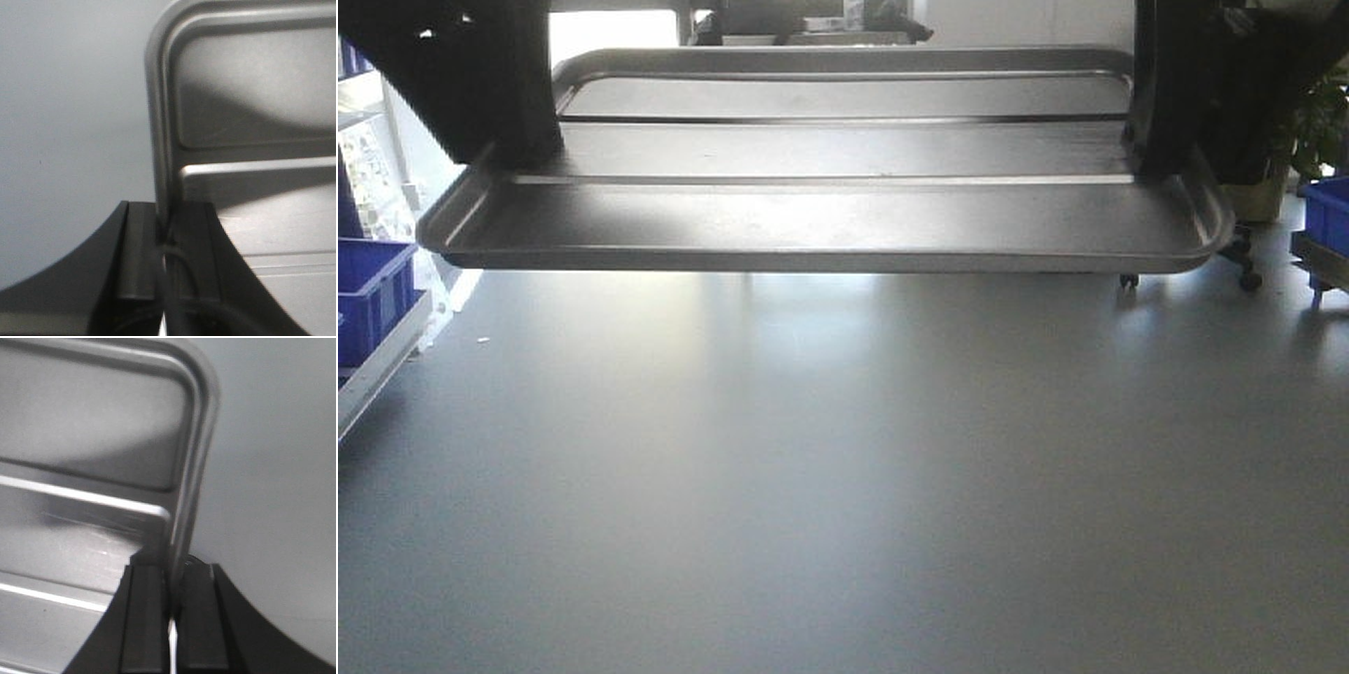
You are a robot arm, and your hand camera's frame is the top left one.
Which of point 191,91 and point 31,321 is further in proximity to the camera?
point 191,91

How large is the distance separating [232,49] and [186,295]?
71 mm

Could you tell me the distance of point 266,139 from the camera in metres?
0.116

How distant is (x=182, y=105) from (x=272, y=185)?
4.5cm

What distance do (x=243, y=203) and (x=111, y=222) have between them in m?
0.049

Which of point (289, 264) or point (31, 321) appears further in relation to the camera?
point (289, 264)

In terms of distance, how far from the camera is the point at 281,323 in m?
0.064

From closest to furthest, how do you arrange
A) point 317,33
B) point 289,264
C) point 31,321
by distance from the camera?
point 31,321, point 317,33, point 289,264

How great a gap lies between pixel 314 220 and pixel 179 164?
59 mm

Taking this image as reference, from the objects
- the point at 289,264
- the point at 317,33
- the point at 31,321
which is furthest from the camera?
the point at 289,264

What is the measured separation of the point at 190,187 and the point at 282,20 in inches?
2.29

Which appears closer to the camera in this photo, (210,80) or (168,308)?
(168,308)

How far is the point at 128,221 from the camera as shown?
10.7 cm

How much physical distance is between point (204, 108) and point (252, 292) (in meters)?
0.057

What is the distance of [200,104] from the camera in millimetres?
107

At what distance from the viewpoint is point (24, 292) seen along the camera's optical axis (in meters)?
0.064

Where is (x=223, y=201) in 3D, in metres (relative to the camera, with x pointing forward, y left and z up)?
(0.123, -0.020, -0.012)

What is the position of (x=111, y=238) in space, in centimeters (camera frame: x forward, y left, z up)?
(9.2, 1.5, -1.9)

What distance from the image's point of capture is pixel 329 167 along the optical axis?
0.121 m

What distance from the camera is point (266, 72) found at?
0.107 metres

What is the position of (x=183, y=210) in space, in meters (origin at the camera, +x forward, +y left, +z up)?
(0.107, -0.005, -0.013)

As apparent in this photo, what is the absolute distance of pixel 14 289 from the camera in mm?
65

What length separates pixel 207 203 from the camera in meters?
0.112
